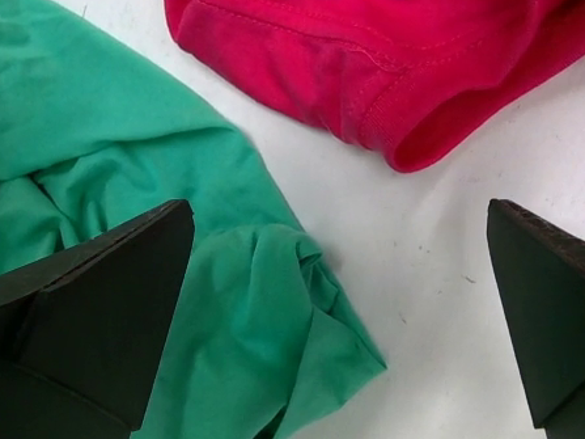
the green cloth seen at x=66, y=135 along-axis offset from the gripper tips:
0.083 m
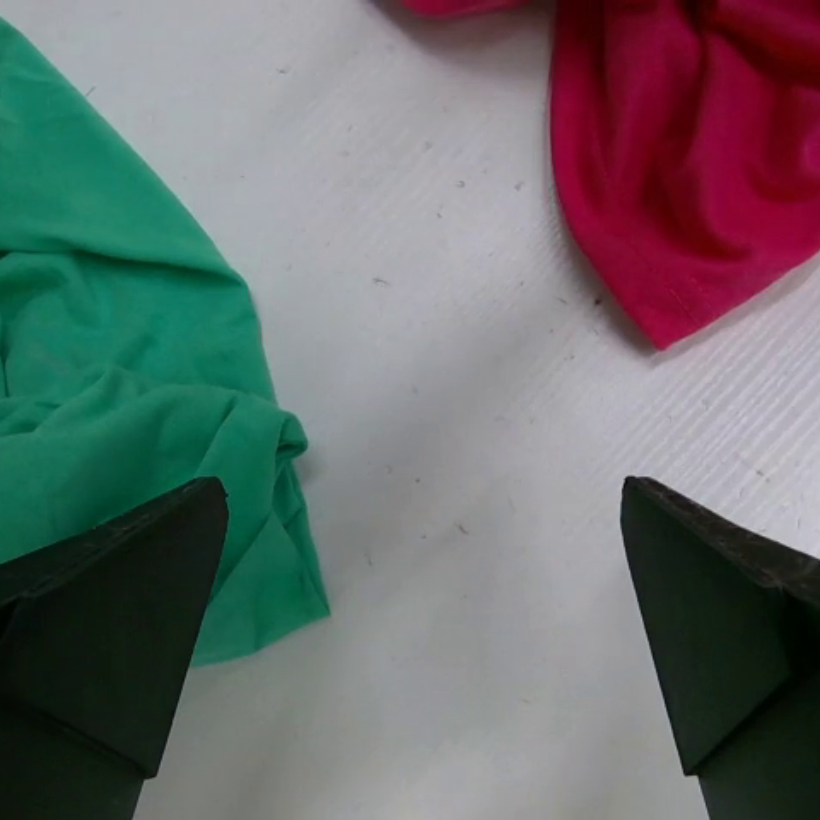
the green cloth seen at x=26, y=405 along-axis offset from the gripper tips:
0.047 m
